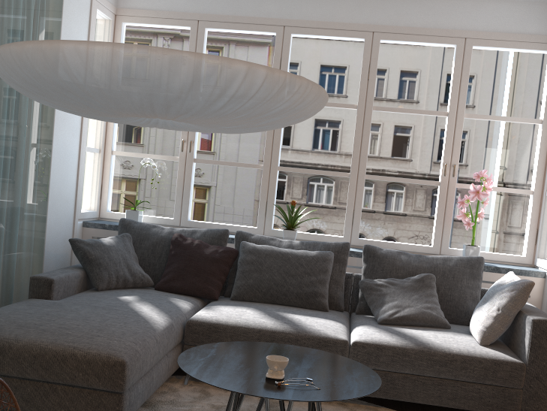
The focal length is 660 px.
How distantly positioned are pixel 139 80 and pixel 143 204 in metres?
62.7

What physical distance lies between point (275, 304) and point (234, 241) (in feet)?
2.56

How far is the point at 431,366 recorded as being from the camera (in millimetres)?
3653

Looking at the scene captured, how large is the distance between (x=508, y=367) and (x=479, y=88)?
55.8 meters

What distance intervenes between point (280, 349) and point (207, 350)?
36 cm

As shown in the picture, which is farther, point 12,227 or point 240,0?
point 240,0

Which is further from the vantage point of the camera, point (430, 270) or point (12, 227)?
point (430, 270)

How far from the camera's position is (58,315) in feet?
11.2

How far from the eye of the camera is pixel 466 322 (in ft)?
14.5

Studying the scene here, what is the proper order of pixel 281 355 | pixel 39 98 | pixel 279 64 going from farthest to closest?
pixel 279 64, pixel 281 355, pixel 39 98

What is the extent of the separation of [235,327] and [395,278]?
1.27 m

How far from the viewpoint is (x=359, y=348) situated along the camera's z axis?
370 cm

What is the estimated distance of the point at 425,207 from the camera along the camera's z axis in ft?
188

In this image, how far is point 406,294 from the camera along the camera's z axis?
429 cm

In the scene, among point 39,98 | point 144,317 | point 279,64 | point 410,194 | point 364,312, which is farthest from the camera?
point 410,194

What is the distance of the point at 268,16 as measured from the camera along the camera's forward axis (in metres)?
5.27

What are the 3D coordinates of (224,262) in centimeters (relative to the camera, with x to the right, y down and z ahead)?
(-34, 39, 454)

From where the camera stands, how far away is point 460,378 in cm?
364

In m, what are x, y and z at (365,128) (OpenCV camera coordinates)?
(0.71, -0.59, 5.19)

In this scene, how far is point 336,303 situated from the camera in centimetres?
450

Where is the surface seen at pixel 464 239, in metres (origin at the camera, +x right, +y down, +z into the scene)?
(15.88, 2.84, 55.71)

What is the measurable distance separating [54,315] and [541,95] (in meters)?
54.0

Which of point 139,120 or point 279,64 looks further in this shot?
point 279,64
